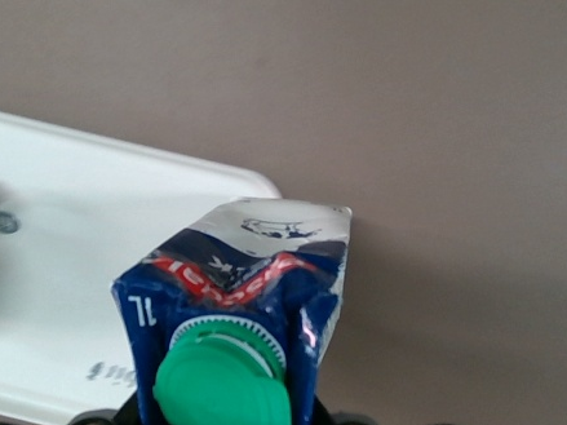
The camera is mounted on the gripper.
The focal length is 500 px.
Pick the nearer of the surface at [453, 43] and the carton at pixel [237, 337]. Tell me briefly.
Going with the carton at pixel [237, 337].

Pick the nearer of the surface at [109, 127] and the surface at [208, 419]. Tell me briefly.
Going with the surface at [208, 419].

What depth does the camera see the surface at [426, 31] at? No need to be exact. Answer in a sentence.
The surface at [426, 31] sits about 345 mm away.

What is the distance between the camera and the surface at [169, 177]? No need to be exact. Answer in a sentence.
I'd say 352 mm.

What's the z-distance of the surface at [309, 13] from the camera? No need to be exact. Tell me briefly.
Maybe 343 mm.

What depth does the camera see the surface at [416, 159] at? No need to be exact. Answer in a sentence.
I'd estimate 356 mm.

